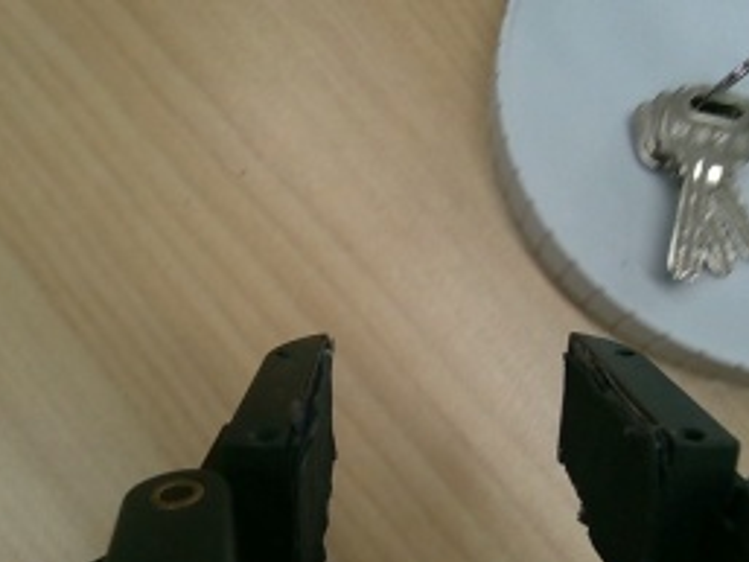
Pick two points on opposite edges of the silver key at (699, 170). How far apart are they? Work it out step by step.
True size ~ 5.2 cm
Opposite edges: (695, 85), (704, 268)
Size in the image = sqrt((704 - 695)**2 + (268 - 85)**2) = 183 px
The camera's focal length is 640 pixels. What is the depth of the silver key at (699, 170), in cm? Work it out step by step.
Distance = focal length * true size / size in the image = 640 * 5.2 / 183 = 18.2 cm
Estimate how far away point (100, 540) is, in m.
0.171
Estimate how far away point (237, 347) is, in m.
0.179
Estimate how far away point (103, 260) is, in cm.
18.5
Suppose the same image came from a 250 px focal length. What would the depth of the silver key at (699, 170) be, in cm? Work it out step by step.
Distance = focal length * true size / size in the image = 250 * 5.2 / 183 = 7.1 cm
